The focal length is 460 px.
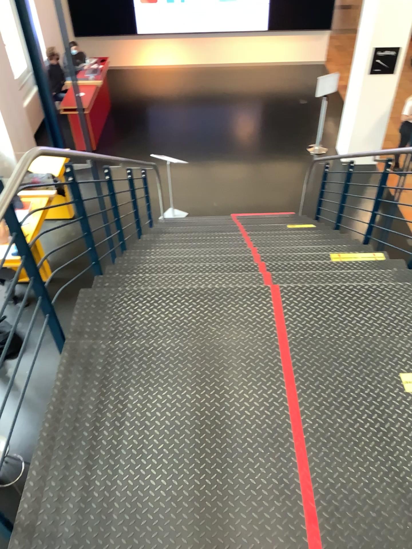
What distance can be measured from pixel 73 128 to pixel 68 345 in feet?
5.36

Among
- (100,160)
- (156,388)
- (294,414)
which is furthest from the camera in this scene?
(100,160)

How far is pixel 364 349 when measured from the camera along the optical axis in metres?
2.31

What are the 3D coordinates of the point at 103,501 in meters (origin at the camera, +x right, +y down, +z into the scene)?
(-0.40, 0.92, 1.80)

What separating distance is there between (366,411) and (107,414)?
3.85ft

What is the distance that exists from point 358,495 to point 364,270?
61.2 inches

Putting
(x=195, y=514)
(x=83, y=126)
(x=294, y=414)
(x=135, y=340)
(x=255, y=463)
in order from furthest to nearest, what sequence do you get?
(x=83, y=126) > (x=135, y=340) > (x=294, y=414) > (x=255, y=463) > (x=195, y=514)

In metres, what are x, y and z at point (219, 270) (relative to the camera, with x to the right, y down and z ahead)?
(0.10, 0.01, 3.28)

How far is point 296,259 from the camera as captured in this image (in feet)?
11.5

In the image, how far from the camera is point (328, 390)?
2143 mm

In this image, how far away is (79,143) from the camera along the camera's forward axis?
3.32m

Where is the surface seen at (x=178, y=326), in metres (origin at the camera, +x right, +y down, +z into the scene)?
(-0.15, 0.31, 2.47)

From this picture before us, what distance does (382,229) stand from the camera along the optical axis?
403 cm

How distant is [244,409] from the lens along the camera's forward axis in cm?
209

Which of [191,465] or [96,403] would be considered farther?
[96,403]

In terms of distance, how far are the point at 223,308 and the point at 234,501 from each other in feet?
3.44

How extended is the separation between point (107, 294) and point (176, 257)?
103cm

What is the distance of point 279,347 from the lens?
2.10 metres

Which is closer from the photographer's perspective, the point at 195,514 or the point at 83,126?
the point at 195,514

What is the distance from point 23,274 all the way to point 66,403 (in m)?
0.63

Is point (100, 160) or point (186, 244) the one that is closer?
point (100, 160)

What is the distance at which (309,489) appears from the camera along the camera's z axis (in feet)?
5.95

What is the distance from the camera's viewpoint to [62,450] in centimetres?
196
